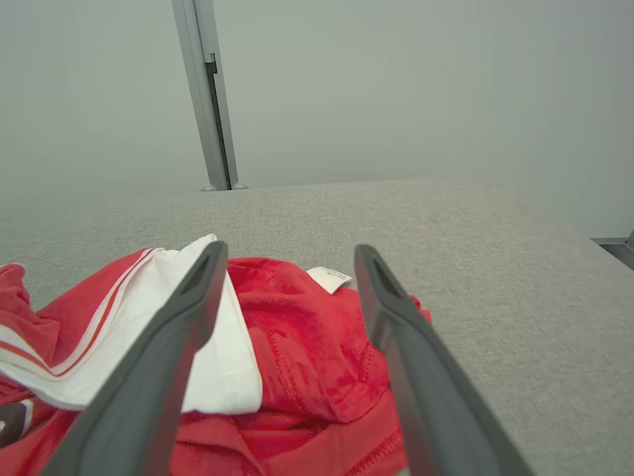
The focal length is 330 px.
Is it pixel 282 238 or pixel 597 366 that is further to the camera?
pixel 282 238

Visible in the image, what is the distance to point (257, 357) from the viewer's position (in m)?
0.165

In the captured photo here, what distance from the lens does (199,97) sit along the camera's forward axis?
58.9 cm

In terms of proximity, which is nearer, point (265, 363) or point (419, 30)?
point (265, 363)

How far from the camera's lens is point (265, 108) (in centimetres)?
60.8

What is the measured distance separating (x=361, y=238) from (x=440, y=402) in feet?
0.794

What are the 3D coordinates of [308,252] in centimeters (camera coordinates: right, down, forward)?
(-0.8, 1.3, 28.2)

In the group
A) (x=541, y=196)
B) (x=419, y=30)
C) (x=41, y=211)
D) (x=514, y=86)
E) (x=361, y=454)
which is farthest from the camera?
(x=541, y=196)

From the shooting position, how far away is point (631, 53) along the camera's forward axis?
593 mm

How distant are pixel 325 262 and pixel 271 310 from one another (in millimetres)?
87

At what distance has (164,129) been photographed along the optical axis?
61.1 cm

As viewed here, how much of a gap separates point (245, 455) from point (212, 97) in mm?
615

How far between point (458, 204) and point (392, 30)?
1.218 ft

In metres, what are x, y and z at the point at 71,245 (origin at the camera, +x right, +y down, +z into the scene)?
(-0.240, 0.007, 0.295)

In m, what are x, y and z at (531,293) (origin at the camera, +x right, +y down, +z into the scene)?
(0.158, 0.041, 0.247)

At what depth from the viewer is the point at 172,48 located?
0.538 m

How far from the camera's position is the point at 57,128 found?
1.937ft

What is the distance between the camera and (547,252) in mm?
292

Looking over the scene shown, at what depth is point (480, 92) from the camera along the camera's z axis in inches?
24.40

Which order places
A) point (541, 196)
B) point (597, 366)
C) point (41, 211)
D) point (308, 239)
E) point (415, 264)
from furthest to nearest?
point (541, 196)
point (41, 211)
point (308, 239)
point (415, 264)
point (597, 366)

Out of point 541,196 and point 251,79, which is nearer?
point 251,79

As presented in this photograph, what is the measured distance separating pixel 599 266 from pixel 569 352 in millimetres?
116

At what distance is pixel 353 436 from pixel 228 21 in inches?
24.18
